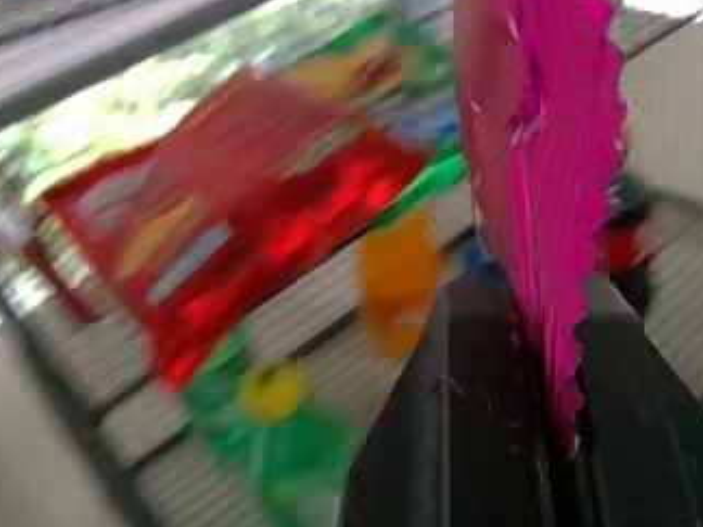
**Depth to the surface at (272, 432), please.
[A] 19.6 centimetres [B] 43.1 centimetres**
B

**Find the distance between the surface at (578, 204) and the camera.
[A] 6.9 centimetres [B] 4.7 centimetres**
A

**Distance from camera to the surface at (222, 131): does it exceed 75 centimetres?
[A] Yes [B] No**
B

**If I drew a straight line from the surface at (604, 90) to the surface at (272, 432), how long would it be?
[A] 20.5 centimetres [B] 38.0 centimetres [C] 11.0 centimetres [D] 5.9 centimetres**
B

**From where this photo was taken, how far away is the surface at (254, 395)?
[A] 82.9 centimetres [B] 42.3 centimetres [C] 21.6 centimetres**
B

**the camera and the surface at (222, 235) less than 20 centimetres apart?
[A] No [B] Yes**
A

